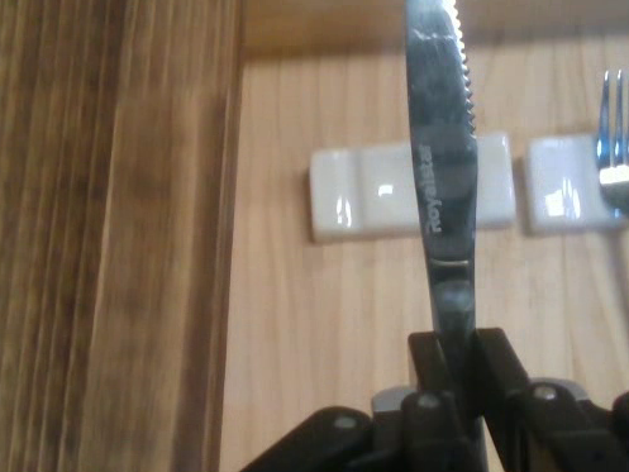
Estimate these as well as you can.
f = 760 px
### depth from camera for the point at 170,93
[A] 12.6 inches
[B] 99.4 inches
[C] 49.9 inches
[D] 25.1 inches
[A] 12.6 inches

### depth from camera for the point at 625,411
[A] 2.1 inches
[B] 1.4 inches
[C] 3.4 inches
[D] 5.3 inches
[D] 5.3 inches

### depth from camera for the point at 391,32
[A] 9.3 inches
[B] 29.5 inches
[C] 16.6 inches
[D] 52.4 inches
[C] 16.6 inches

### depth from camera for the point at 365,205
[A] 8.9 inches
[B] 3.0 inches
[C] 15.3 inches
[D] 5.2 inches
[C] 15.3 inches

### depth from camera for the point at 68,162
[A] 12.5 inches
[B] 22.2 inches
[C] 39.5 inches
[A] 12.5 inches

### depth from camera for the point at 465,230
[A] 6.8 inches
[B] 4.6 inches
[A] 6.8 inches

